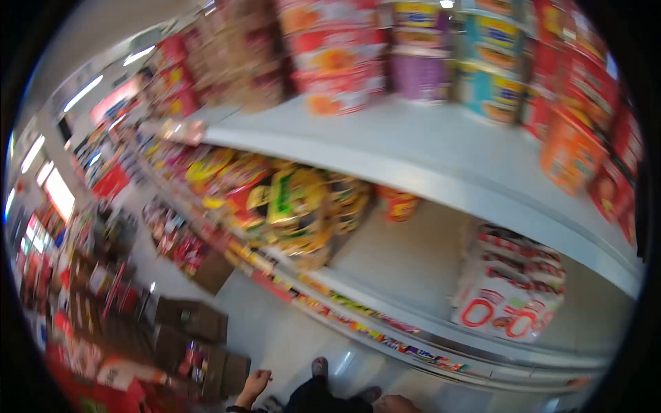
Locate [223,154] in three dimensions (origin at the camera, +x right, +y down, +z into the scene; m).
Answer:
(-0.318, -0.168, 0.573)

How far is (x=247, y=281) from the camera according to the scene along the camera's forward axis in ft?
4.932

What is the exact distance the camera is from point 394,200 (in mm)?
565

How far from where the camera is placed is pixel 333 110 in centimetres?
34.6

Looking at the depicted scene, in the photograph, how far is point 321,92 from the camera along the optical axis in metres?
0.306

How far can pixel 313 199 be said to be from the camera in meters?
0.373

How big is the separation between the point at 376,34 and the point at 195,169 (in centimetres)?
59.0

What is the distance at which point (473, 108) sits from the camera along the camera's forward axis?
298 millimetres

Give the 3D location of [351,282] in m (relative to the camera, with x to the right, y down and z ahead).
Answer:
(0.055, 0.174, 0.491)

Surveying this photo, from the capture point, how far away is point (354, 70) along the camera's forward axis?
28.7cm

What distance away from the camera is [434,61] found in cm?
27.8

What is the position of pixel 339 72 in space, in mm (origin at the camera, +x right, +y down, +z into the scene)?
(17, -218, 286)

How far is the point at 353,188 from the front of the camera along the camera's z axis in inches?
19.73

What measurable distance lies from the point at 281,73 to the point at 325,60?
173 mm
